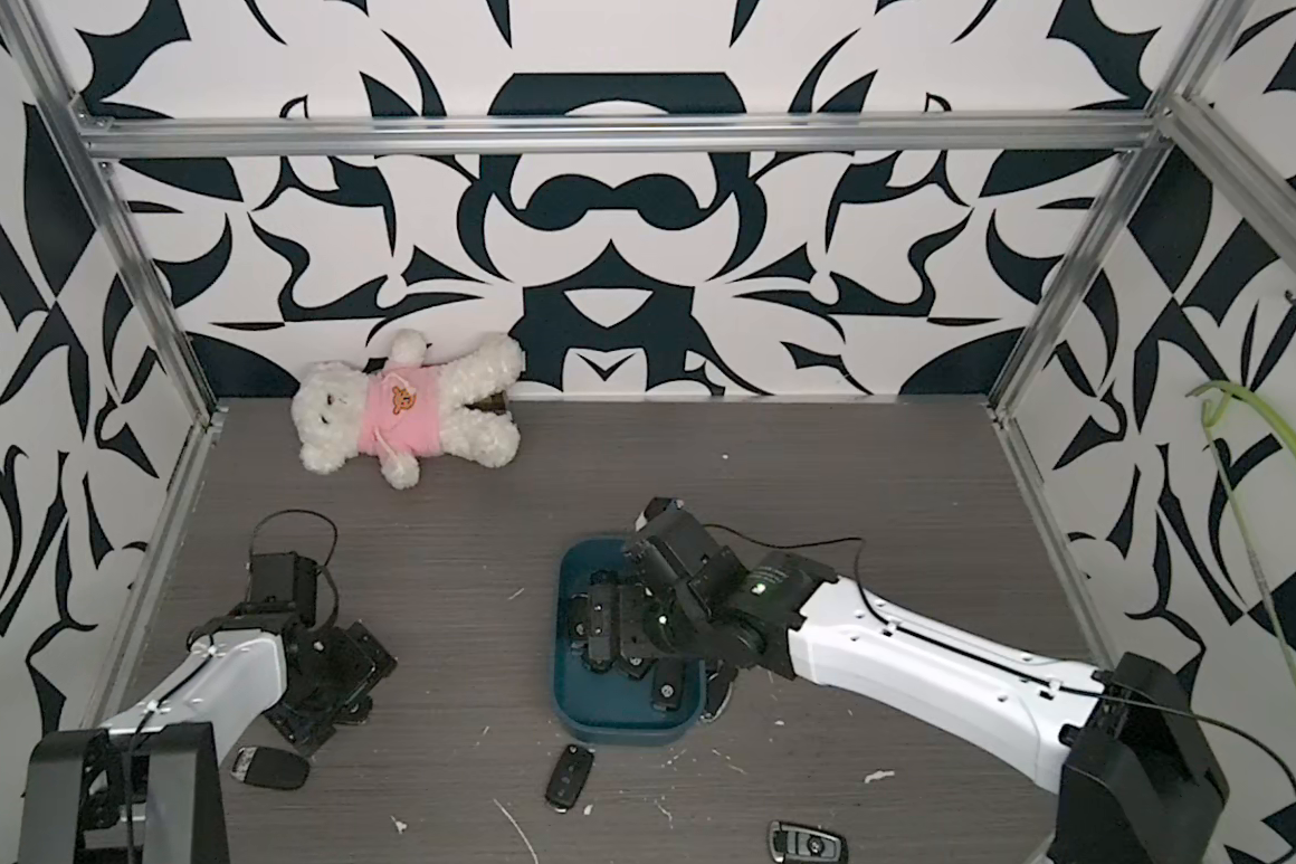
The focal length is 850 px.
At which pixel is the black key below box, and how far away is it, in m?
(570, 771), 0.873 m
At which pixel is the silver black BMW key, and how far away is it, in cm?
(803, 846), 82.8 cm
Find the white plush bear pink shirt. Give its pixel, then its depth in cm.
(401, 412), 110.2 cm
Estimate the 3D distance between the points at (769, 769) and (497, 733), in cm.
29.1
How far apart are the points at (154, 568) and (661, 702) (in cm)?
68.0
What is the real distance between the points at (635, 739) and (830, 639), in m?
0.41
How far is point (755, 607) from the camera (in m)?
0.59
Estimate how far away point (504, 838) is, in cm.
85.3
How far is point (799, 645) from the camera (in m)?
0.57
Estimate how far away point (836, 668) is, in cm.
55.9
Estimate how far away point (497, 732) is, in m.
0.91
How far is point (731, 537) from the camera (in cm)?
78.4
